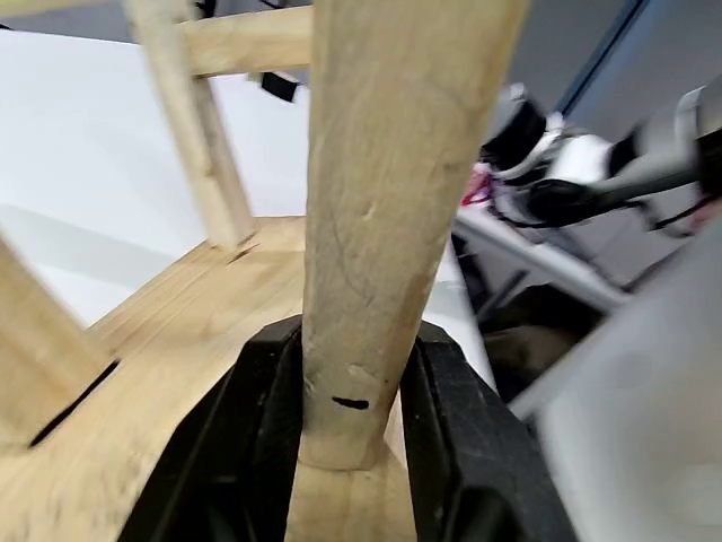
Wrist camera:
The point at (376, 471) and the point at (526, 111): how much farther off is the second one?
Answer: 20.0 cm farther.
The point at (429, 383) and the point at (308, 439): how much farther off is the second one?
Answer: 2.2 cm farther.
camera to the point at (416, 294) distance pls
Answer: I'd estimate 6.1 cm.
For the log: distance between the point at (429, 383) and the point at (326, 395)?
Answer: That's roughly 2.5 cm.
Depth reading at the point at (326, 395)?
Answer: About 7.7 cm from the camera.
